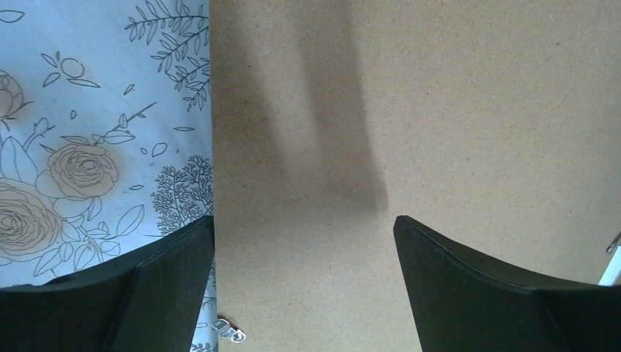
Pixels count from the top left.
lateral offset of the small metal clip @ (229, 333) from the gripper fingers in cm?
4.3 cm left to line up with the small metal clip @ (229, 333).
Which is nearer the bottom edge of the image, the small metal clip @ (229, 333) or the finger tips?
The small metal clip @ (229, 333) is nearer the bottom of the image than the finger tips.
